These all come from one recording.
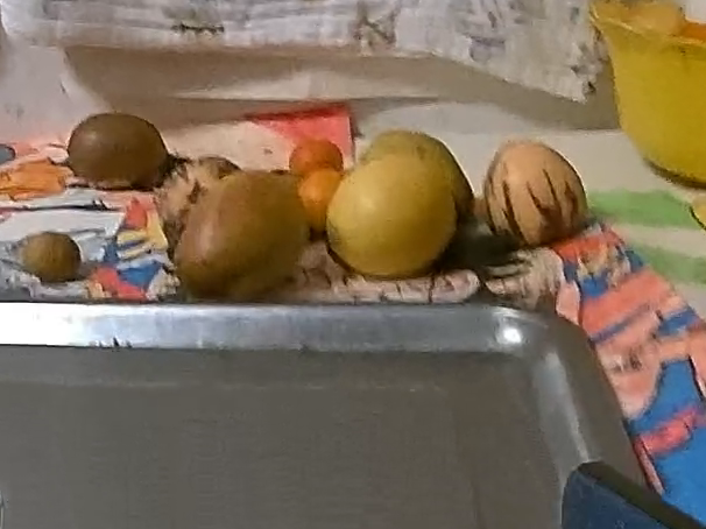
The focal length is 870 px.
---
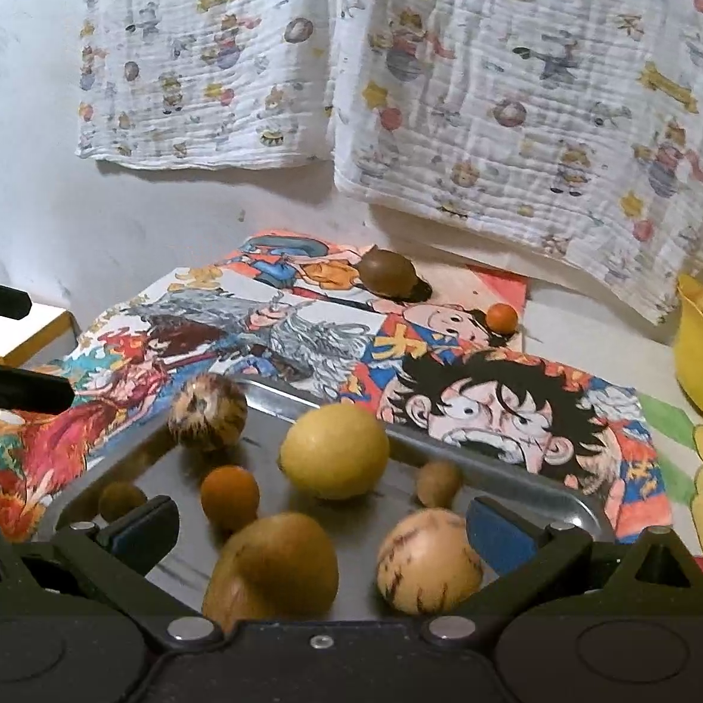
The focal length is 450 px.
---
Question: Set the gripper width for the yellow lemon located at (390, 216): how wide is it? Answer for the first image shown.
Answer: 6.1 cm.

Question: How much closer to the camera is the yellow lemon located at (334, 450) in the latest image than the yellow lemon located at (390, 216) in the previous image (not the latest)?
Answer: 15.6 cm.

